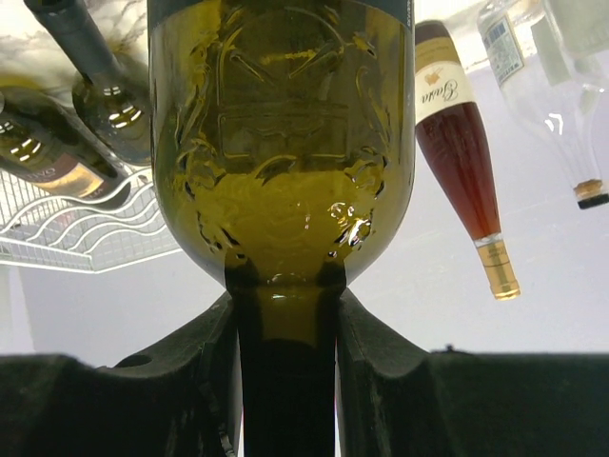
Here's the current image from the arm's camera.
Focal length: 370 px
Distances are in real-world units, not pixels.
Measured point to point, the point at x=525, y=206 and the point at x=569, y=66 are 29 cm apart.
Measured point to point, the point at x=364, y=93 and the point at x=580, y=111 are 42 cm apart.
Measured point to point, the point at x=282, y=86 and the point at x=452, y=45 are 43 cm apart.
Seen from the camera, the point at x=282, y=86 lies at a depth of 8 cm.
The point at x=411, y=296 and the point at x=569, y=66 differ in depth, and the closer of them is the point at x=569, y=66.
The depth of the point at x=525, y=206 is 58 cm.
